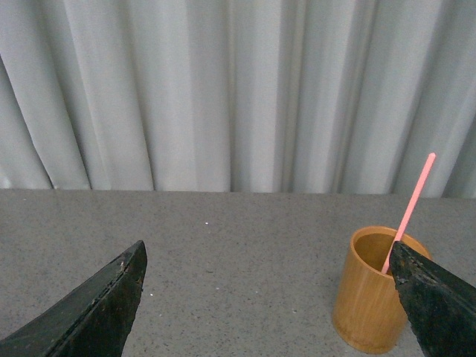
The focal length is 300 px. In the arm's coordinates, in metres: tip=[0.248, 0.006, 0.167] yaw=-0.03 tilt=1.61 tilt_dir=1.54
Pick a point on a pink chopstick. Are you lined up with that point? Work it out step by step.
Pink chopstick: at (410, 209)
Spot straight below the gripper: below the image
Offset right in the image ≈ 0.181 m
Offset up in the image ≈ 0.201 m
Image right, in the arm's axes = (cos(yaw), sin(yaw)) = (cos(-0.03), sin(-0.03)) = (1.000, -0.030)
Image up, in the arm's axes = (-sin(yaw), cos(yaw)) = (0.030, 1.000)
Move = offset right × image right + offset up × image up = 0.181 × (1.000, -0.030) + 0.201 × (0.030, 1.000) = (0.187, 0.196) m
New position = tip + move = (0.248, 0.006) + (0.187, 0.196) = (0.435, 0.202) m
Length of the move = √(0.187² + 0.196²) = 0.271 m
Lined up (within 0.02 m)? 0.271 ≥ 0.02, so no
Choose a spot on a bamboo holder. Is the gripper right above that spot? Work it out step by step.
Bamboo holder: at (375, 291)
Spot straight below the gripper: below the image
Offset right in the image ≈ 0.127 m
Offset up in the image ≈ 0.136 m
Image right, in the arm's axes = (cos(yaw), sin(yaw)) = (cos(-0.03), sin(-0.03)) = (1.000, -0.030)
Image up, in the arm's axes = (-sin(yaw), cos(yaw)) = (0.030, 1.000)
Move = offset right × image right + offset up × image up = 0.127 × (1.000, -0.030) + 0.136 × (0.030, 1.000) = (0.131, 0.132) m
New position = tip + move = (0.248, 0.006) + (0.131, 0.132) = (0.379, 0.138) m
Length of the move = √(0.131² + 0.132²) = 0.186 m
Lined up (within 0.02 m)? 0.186 ≥ 0.02, so no
